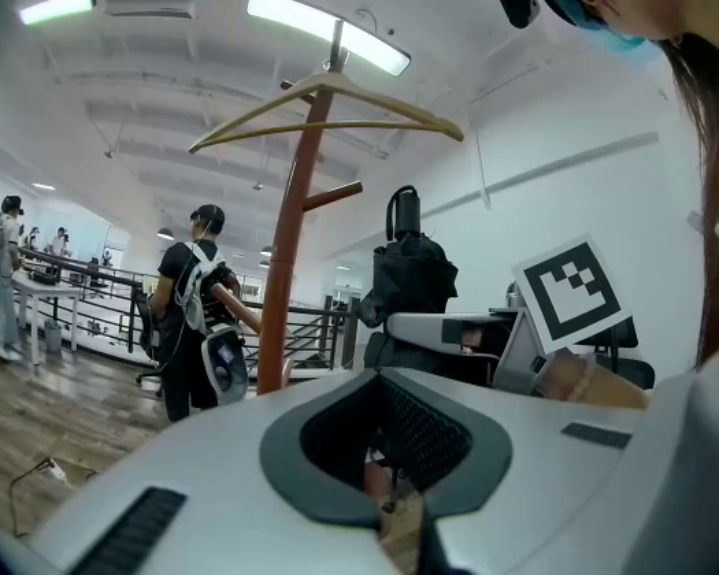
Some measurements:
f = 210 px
Which one is farther, camera-wise: the stand at (x=289, y=240) or the held umbrella at (x=406, y=273)?
The stand.
Which one is farther, camera-wise: the spot at (x=510, y=248) or the spot at (x=408, y=149)?
The spot at (x=408, y=149).
Which one is farther, camera-wise: the spot at (x=430, y=407) or the spot at (x=369, y=158)?
The spot at (x=369, y=158).
Which one is farther, camera-wise: the spot at (x=519, y=115) or the spot at (x=470, y=407)?
The spot at (x=519, y=115).
